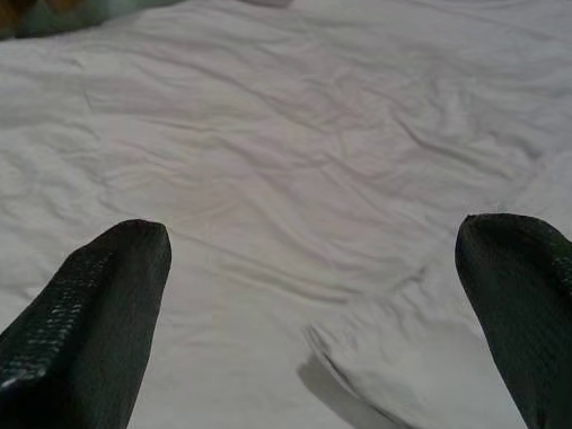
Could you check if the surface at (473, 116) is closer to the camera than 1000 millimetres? yes
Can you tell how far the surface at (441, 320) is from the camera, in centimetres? That's 33.9 centimetres.
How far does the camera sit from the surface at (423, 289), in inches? Estimated at 14.6 inches.
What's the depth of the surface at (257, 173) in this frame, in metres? The camera is 0.542 metres from the surface at (257, 173).
